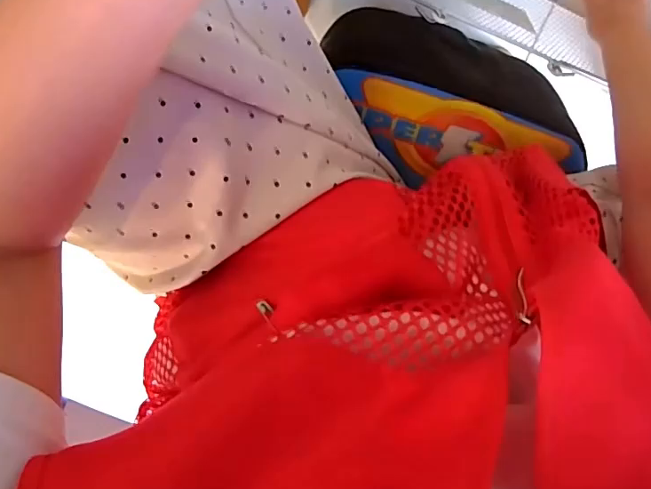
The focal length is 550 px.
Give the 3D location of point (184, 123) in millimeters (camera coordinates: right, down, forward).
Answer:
(-76, -63, 281)

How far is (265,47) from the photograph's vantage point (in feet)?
1.09

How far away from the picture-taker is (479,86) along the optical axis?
0.41m

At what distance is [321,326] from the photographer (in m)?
0.25

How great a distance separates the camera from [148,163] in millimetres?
280

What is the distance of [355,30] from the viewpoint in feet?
1.52

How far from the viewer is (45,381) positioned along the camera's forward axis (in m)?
0.21

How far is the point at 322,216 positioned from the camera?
324 mm

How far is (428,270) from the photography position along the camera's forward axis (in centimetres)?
28.0

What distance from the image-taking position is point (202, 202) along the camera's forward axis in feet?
0.99
